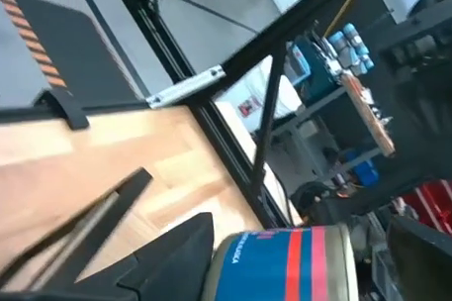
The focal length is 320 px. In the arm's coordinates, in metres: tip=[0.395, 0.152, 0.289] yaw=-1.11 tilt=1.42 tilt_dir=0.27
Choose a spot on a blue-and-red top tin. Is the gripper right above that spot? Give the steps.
Blue-and-red top tin: at (281, 290)
Going straight down, the gripper lands: below the picture
Gap right in the picture ≈ -0.008 m
Gap up in the picture ≈ -0.028 m, ignoring height (the point only appears above the landing spot because of the viewpoint)
Picture right, in the arm's axes = (cos(yaw), sin(yaw)) = (cos(-1.11), sin(-1.11)) = (0.445, -0.896)
Picture up, in the arm's axes = (-sin(yaw), cos(yaw)) = (0.896, 0.445)
Move = gap right × picture right + gap up × picture up = -0.008 × (0.445, -0.896) + (-0.028) × (0.896, 0.445) = (-0.029, -0.005) m
New position = tip + move = (0.395, 0.152) + (-0.029, -0.005) = (0.366, 0.147) m
Distance to move = √((-0.029)² + (-0.005)²) = 0.029 m
Lined up (within 0.02 m)? 0.029 ≥ 0.02, so no
